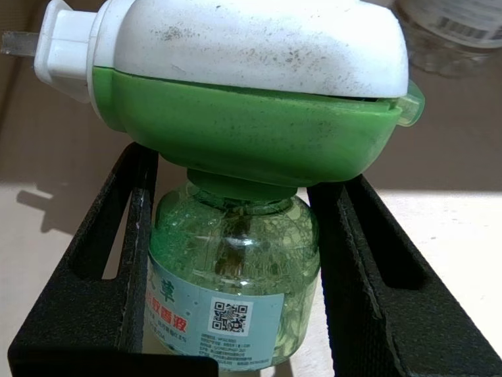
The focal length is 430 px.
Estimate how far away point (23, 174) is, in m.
0.18
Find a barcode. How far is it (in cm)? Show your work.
Location: (446, 24)
Edges: (438, 21), (484, 37)
Size in pixels = √((484 - 438)² + (37 - 21)²) = 49 px
Real size ≈ 2.5 cm
Depth = focal length × real size / size in pixels = 430 × 2.5 / 49 = 21.9 cm
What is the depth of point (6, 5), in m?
0.20
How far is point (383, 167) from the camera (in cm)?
20.6
